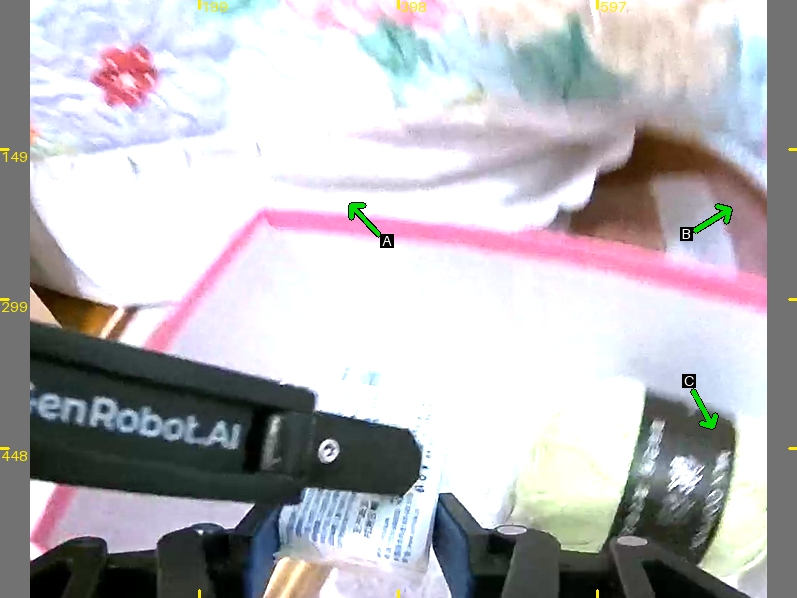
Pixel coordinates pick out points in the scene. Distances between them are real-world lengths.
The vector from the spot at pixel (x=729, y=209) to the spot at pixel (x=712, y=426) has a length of 12 cm.
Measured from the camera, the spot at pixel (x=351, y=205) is 37 cm away.
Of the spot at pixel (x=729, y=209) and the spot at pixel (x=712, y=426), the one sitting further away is the spot at pixel (x=729, y=209).
